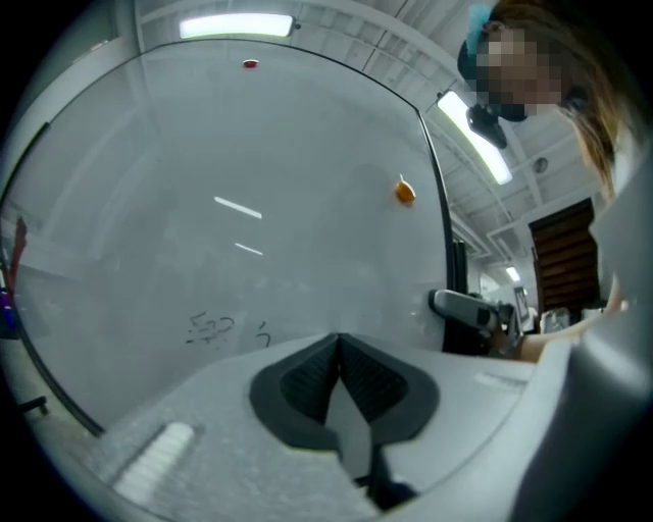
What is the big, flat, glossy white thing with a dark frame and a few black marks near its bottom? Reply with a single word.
Whiteboard
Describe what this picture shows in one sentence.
A fisheye view over a black-fingered gripper shows a large whiteboard with a small red object, an orange object and some black scribbles on it, while a person with long hair and a blurred face leans in at the right under bright ceiling lights.
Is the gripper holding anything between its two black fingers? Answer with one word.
No
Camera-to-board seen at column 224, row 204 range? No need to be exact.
The board seen at column 224, row 204 sits 105 millimetres from the camera.
